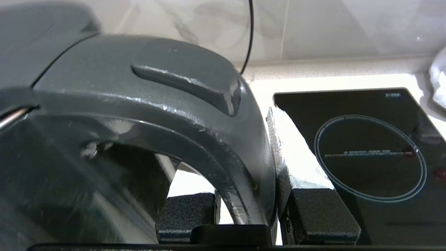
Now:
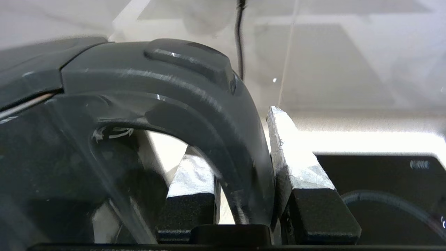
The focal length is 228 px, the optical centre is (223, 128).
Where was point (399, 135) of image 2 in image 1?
[379, 75]
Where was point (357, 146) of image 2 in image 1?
[345, 86]
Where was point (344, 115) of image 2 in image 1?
[334, 61]
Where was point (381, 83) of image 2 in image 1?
[361, 30]
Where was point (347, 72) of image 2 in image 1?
[334, 22]
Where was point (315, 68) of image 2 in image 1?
[309, 20]
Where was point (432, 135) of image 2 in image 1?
[405, 74]
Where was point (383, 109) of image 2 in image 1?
[364, 53]
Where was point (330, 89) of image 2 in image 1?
[322, 37]
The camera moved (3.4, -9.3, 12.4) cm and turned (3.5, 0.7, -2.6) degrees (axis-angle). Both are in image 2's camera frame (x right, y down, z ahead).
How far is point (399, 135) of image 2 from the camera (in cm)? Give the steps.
In image 1: (379, 75)
Lens distortion: small
Corrected for the turn = (379, 75) rotated by (-3.5, -0.7, 2.6) degrees = (375, 97)
Shift in y = 97 − 135 = -38 px
Pixels from centre = 97 − 128 = -31 px
Depth = (focal length × move down − pixels from centre × move ahead) / shift = (228 × (-9.3) − (-31) × 12.4) / (-38) = (-2120.4 − (-384.4)) / (-38) = -1736 / (-38) = 45.7 cm
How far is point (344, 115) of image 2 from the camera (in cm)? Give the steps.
In image 1: (334, 61)
Lens distortion: small
Corrected for the turn = (334, 61) rotated by (-3.5, -0.7, 2.6) degrees = (331, 81)
Shift in y = 81 − 115 = -34 px
Pixels from centre = 81 − 128 = -47 px
Depth = (focal length × move down − pixels from centre × move ahead) / shift = (228 × (-9.3) − (-47) × 12.4) / (-34) = (-2120.4 − (-582.8)) / (-34) = -1537.6 / (-34) = 45.2 cm
